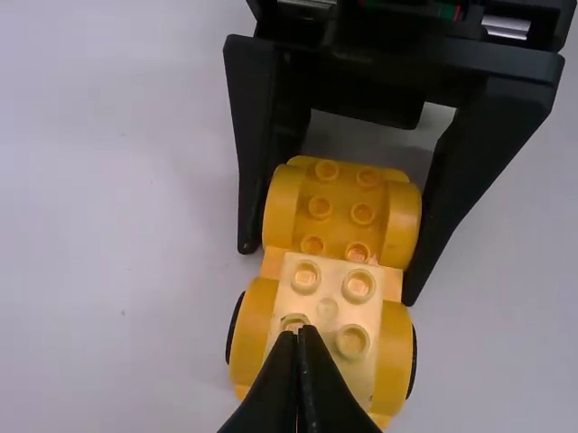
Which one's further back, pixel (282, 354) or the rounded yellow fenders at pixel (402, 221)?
The rounded yellow fenders at pixel (402, 221).
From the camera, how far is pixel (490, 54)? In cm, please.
About 9.8 cm.
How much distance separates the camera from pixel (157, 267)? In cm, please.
About 14.9 cm.
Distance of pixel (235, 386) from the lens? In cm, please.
About 11.3 cm.
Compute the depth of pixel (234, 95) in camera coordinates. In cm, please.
About 12.0 cm.
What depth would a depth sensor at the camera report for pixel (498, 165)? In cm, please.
About 10.4 cm.
